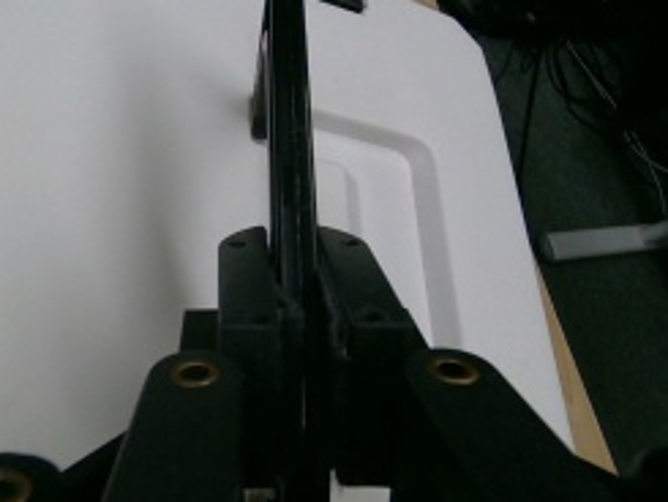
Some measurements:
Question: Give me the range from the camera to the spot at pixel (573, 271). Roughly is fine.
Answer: 152 cm

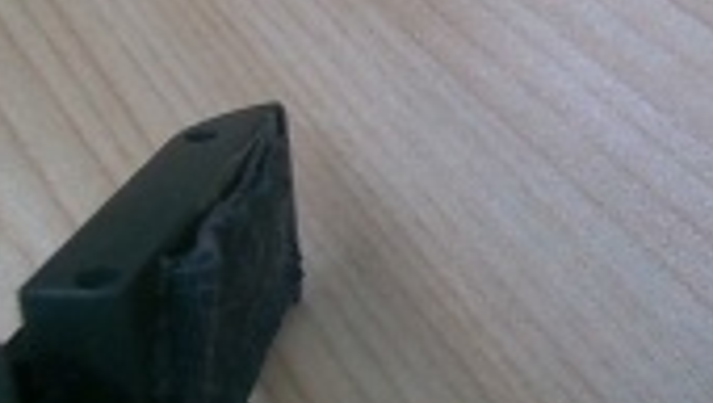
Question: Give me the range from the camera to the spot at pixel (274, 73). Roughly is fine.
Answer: 12 cm

